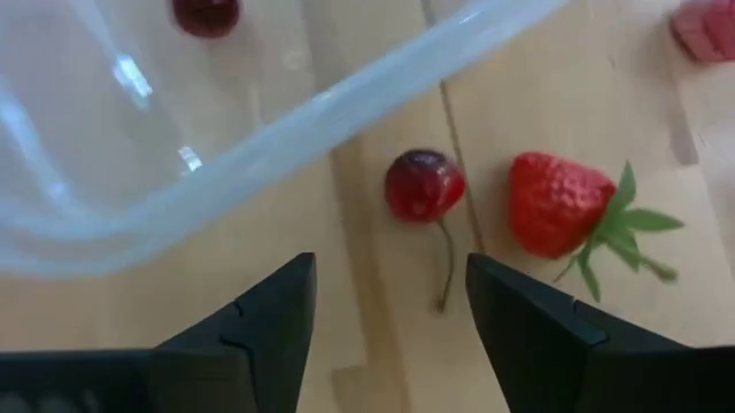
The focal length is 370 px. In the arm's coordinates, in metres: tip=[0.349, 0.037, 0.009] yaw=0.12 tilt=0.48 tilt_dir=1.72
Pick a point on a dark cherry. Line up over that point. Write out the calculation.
Dark cherry: pixel (424, 186)
Where the gripper would land: (397, 268)
Gap right in the picture ≈ 0.008 m
Gap up in the picture ≈ 0.026 m
Picture right, in the arm's axes = (cos(yaw), sin(yaw)) = (cos(0.12), sin(0.12)) = (0.993, 0.120)
Picture up, in the arm's axes = (-sin(yaw), cos(yaw)) = (-0.120, 0.993)
Move = gap right × picture right + gap up × picture up = 0.008 × (0.993, 0.120) + 0.026 × (-0.120, 0.993) = (0.005, 0.027) m
Goal = tip + move = (0.349, 0.037) + (0.005, 0.027) = (0.354, 0.064) m
Distance to move = √(0.005² + 0.027²) = 0.027 m
Lined up to begin with (within 0.02 m)? 0.027 ≥ 0.02, so no
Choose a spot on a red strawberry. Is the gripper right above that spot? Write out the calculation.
Red strawberry: pixel (562, 207)
Where the gripper would land: (397, 268)
Gap right in the picture ≈ 0.051 m
Gap up in the picture ≈ 0.020 m
Picture right, in the arm's axes = (cos(yaw), sin(yaw)) = (cos(0.12), sin(0.12)) = (0.993, 0.120)
Picture up, in the arm's axes = (-sin(yaw), cos(yaw)) = (-0.120, 0.993)
Move = gap right × picture right + gap up × picture up = 0.051 × (0.993, 0.120) + 0.020 × (-0.120, 0.993) = (0.048, 0.026) m
Goal = tip + move = (0.349, 0.037) + (0.048, 0.026) = (0.397, 0.063) m
Distance to move = √(0.048² + 0.026²) = 0.055 m
Lined up (within 0.02 m)? 0.055 ≥ 0.02, so no
